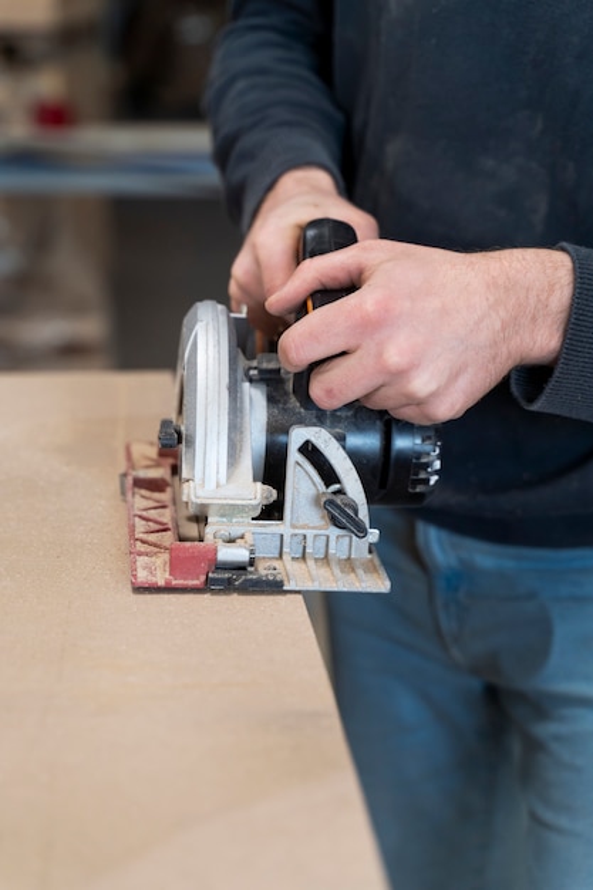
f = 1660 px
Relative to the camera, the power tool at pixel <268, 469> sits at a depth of 89.0 cm.
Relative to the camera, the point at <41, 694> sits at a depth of 75.1 cm.
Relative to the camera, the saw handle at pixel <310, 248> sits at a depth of 90.5 cm.
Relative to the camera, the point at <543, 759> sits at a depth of 98.5 cm.
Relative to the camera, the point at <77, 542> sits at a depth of 88.5 cm.
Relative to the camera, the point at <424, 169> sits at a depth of 101.3 cm.
